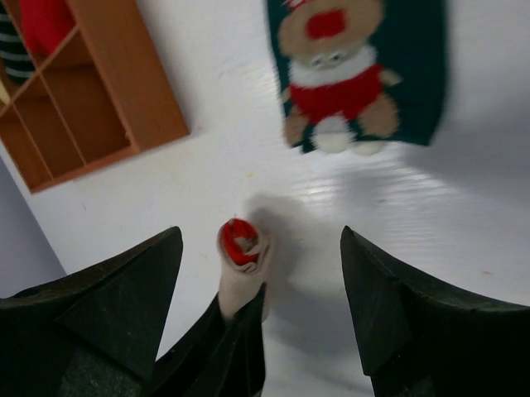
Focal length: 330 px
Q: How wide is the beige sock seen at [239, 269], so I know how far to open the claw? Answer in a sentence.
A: The span of the beige sock seen at [239, 269] from edge to edge is 3.4 centimetres.
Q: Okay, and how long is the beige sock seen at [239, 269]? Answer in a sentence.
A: The true length of the beige sock seen at [239, 269], not its pixel size, is 6.1 centimetres.
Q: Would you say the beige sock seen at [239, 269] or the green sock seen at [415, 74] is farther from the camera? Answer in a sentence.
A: Comparing the beige sock seen at [239, 269] with the green sock seen at [415, 74], the object at greater depth is the beige sock.
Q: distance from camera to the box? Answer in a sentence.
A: The box appears at a camera distance of 24.1 centimetres.
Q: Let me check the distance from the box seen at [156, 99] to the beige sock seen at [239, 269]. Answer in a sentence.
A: Measured in 3D, the distance from the box to the beige sock seen at [239, 269] is 13.9 centimetres.
